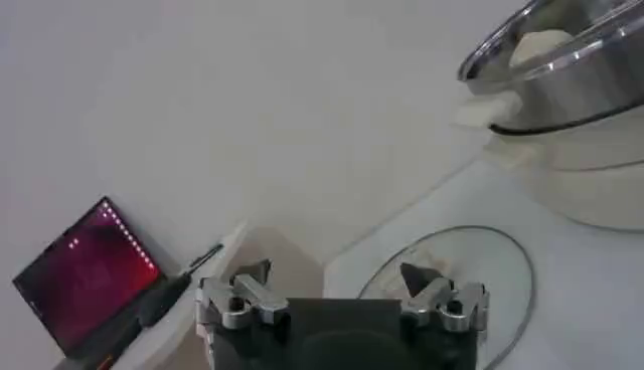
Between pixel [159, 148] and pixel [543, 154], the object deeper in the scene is pixel [159, 148].
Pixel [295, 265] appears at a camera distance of 0.80m.
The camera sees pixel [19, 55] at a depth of 0.67m.
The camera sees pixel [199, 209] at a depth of 0.76m.
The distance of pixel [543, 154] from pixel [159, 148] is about 0.69m.
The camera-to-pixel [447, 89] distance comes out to 0.64m.
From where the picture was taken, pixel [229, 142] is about 0.70m away.
